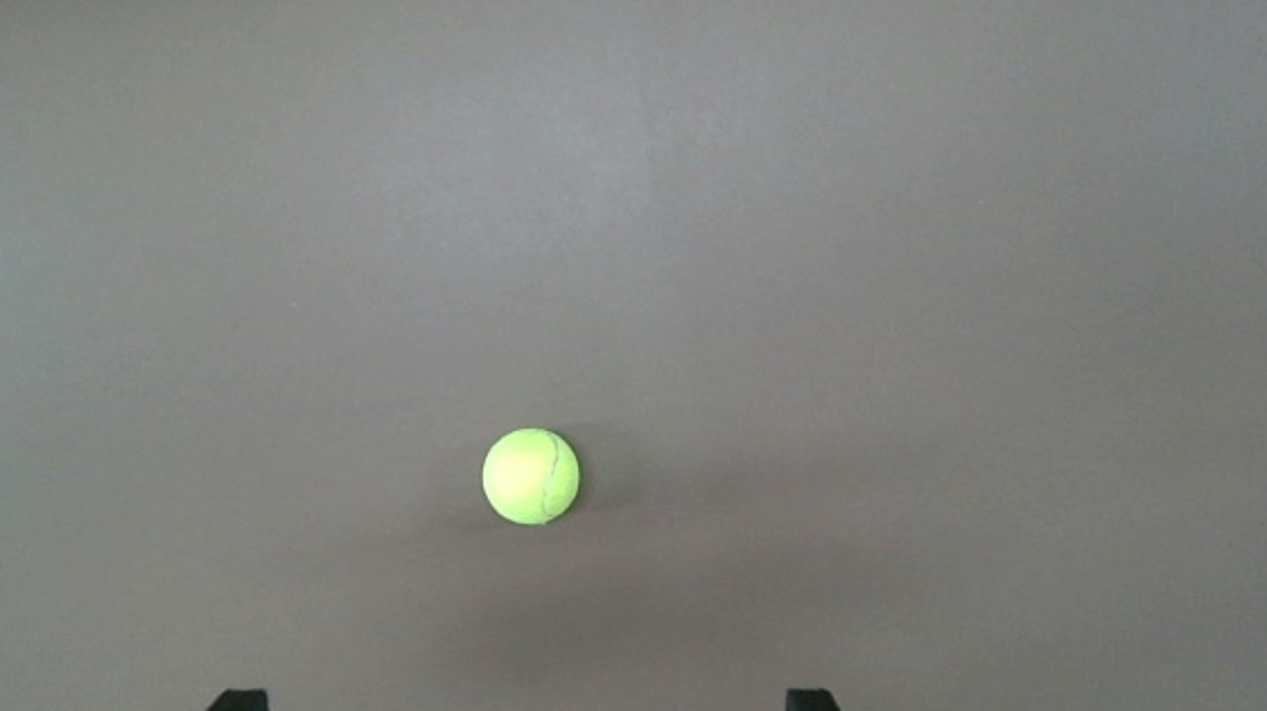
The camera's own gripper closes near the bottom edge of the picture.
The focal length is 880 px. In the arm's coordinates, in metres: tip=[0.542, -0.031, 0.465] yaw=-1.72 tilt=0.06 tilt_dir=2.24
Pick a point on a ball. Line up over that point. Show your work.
Ball: pixel (531, 477)
Where the gripper would land: (597, 374)
Gap right in the image ≈ -0.044 m
Gap up in the image ≈ -0.060 m
Image right, in the arm's axes = (cos(yaw), sin(yaw)) = (cos(-1.72), sin(-1.72)) = (-0.149, -0.989)
Image up, in the arm's axes = (-sin(yaw), cos(yaw)) = (0.989, -0.149)
Move = gap right * image right + gap up * image up = -0.044 * (-0.149, -0.989) + (-0.060) * (0.989, -0.149) = (-0.053, 0.052) m
Goal = tip + move = (0.542, -0.031) + (-0.053, 0.052) = (0.489, 0.021) m
Length of the move = sqrt((-0.053)^2 + 0.052^2) = 0.074 m
Lined up before the move (within 0.02 m)? 0.074 >= 0.02, so no
